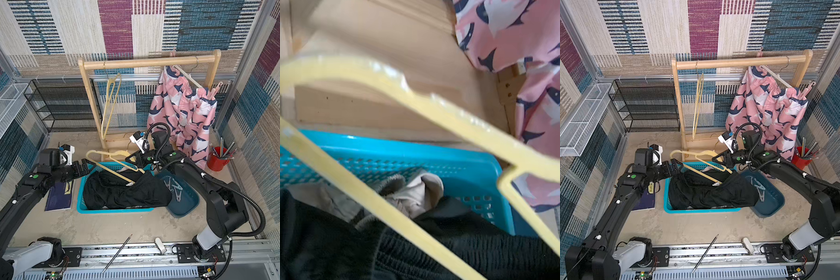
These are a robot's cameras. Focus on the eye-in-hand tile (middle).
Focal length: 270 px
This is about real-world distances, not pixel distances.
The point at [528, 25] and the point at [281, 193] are 427 millimetres apart.
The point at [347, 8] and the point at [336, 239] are 277 millimetres apart.
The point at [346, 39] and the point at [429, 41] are 171 millimetres apart.
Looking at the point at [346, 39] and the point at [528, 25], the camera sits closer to the point at [346, 39].
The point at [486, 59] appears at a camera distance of 520 millimetres.
